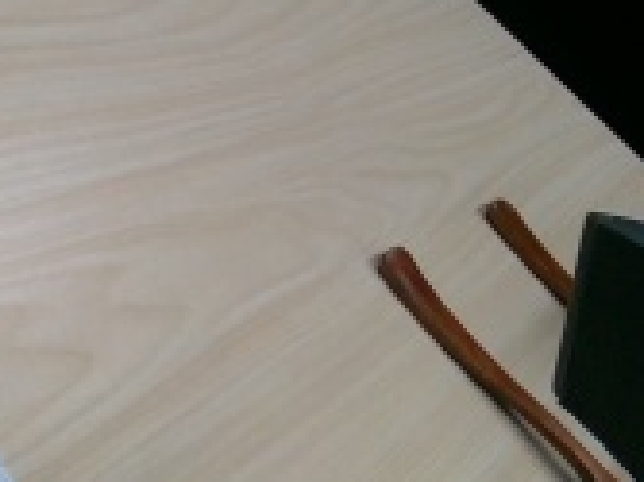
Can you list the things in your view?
Two brown handle-like pieces, a dark block-like object, a pale wood-grain surface
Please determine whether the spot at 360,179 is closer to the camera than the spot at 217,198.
Nope.
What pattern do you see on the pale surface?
Wavy wood grain
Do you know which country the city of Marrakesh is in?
Morocco
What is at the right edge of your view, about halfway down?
A dark, block-like object
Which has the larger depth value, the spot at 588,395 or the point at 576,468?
point at 576,468
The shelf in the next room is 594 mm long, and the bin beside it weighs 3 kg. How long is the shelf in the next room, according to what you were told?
594 mm
